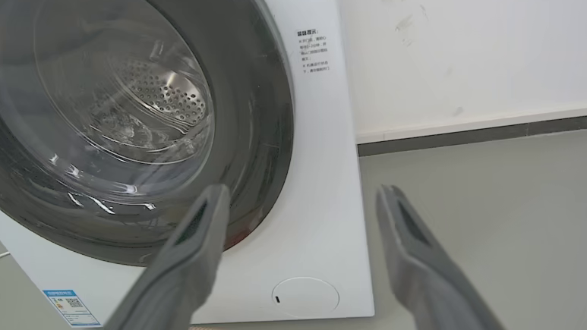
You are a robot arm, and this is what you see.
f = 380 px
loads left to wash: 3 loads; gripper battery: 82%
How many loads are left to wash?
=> There are 3 loads left to wash.
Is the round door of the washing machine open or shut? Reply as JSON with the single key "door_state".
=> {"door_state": "shut"}
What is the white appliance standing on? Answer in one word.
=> Floor
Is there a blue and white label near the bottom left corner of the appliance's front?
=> Yes, there is.
what depth is pixel 413,131 at
Report lengths in centimetres. A rough figure will do.
=> 108
